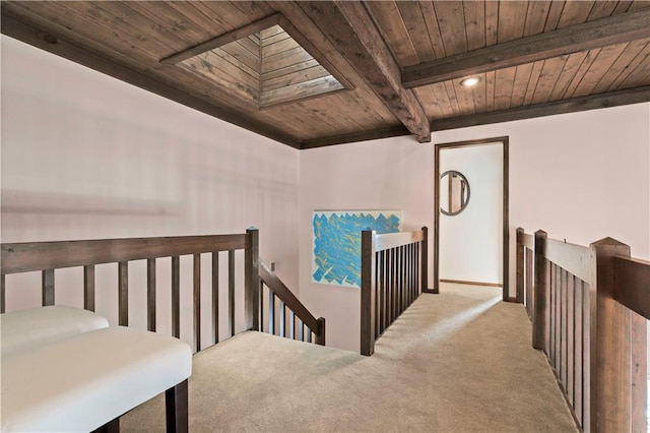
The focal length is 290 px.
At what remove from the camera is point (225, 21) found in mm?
2000

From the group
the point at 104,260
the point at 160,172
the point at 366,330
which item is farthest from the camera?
the point at 160,172

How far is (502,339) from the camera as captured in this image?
228 centimetres

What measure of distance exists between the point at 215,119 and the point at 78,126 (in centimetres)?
137

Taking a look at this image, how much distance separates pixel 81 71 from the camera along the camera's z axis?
231cm

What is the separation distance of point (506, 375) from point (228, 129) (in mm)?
3524

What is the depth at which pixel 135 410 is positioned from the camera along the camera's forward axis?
1.43m

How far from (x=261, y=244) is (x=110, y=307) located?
6.34 ft

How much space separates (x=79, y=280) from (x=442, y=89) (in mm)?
3635

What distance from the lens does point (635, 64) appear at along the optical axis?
244 centimetres

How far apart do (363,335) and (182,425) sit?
1271 mm

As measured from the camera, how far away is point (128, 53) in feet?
7.78

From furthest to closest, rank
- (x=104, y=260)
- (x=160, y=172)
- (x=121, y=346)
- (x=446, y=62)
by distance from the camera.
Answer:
(x=160, y=172), (x=446, y=62), (x=104, y=260), (x=121, y=346)

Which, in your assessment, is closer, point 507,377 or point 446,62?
point 507,377

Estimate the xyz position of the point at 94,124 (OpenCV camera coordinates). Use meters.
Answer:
(-1.87, -0.75, 2.39)

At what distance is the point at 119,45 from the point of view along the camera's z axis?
2.26 meters

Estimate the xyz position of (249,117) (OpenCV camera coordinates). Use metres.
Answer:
(-0.97, -1.28, 3.79)

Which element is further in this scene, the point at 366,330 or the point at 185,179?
the point at 185,179

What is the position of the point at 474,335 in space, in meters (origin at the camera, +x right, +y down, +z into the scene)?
(1.20, 0.96, 2.36)

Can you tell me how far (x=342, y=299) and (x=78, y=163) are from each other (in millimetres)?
3485

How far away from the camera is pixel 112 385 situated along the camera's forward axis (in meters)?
0.79

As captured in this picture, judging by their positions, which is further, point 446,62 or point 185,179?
point 185,179

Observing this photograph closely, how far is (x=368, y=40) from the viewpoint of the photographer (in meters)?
1.85
